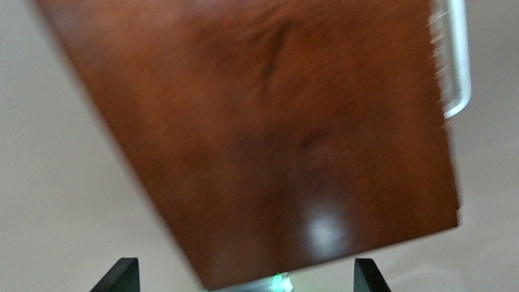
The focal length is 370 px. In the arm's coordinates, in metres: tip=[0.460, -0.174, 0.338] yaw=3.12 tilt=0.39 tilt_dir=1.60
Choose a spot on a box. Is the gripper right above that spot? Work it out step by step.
Box: at (267, 88)
Spot straight below the gripper: (253, 129)
Gap right in the picture ~ 0.012 m
Gap up in the picture ~ 0.033 m
Picture right, in the arm's axes = (cos(yaw), sin(yaw)) = (cos(3.12), sin(3.12)) = (-1.000, 0.022)
Picture up, in the arm's axes = (-sin(yaw), cos(yaw)) = (-0.022, -1.000)
Move = gap right * picture right + gap up * picture up = 0.012 * (-1.000, 0.022) + 0.033 * (-0.022, -1.000) = (-0.013, -0.033) m
Goal = tip + move = (0.460, -0.174) + (-0.013, -0.033) = (0.447, -0.207) m
Distance to move = sqrt((-0.013)**2 + (-0.033)**2) = 0.035 m
Lined up (within 0.02 m)? 0.035 >= 0.02, so no
